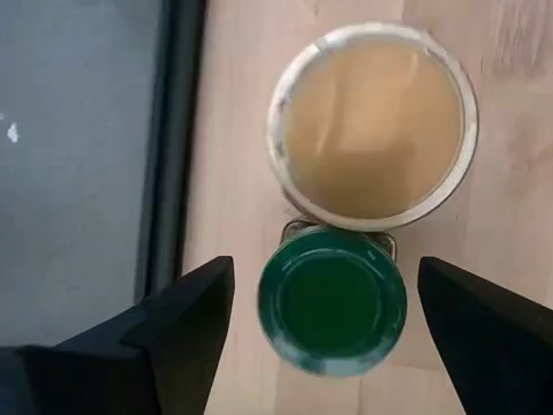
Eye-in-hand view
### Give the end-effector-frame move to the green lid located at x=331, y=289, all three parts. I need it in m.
Right: 0.001 m; down: 0.003 m; back: 0.003 m

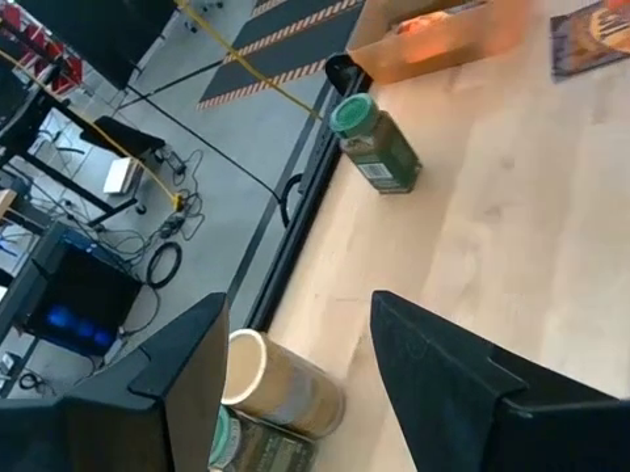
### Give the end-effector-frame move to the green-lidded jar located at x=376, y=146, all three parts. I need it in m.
Right: 0.102 m; up: 0.002 m; forward: 0.309 m

